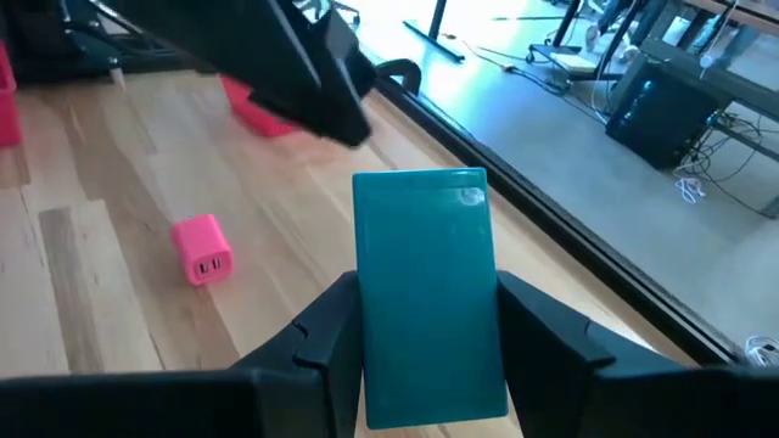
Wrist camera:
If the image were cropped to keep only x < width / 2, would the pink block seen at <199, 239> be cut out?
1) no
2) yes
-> 1
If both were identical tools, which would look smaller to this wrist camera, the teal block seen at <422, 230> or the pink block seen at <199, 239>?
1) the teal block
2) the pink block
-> 2
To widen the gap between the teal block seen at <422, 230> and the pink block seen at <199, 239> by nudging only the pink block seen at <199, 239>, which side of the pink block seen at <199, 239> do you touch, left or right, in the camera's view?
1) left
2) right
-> 2
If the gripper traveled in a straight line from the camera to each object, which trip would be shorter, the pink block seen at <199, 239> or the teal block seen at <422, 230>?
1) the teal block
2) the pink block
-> 1
